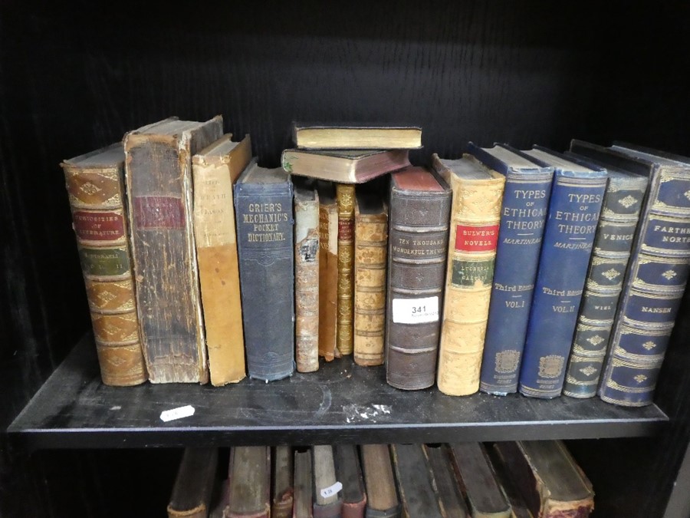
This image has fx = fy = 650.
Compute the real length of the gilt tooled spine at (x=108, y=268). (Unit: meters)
0.19m
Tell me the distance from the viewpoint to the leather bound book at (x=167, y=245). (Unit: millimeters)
528mm
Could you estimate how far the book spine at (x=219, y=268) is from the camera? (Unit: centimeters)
54cm
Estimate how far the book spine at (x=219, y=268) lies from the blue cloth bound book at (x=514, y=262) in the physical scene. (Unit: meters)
0.24m
